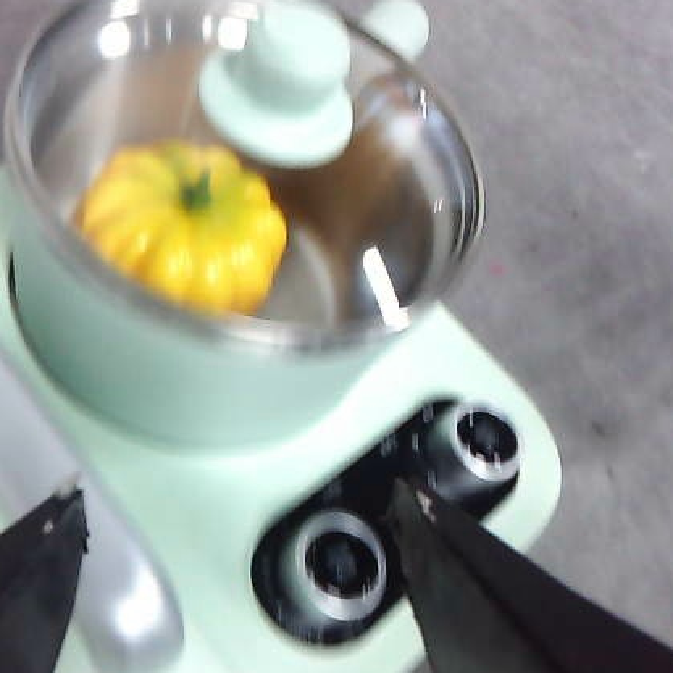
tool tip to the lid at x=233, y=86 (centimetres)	14
